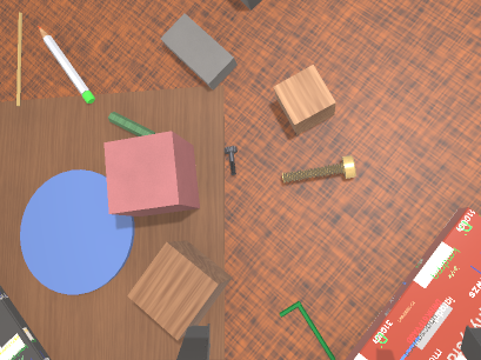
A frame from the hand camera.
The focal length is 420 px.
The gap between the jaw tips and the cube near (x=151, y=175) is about 164 millimeters.
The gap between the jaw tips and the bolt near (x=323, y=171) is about 156 millimeters.
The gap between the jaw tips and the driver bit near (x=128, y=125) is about 233 millimeters.
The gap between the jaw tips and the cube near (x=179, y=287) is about 138 millimeters.
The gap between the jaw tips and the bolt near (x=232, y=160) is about 178 millimeters.
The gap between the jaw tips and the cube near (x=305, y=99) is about 169 millimeters.
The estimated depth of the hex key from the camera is 285 millimeters.
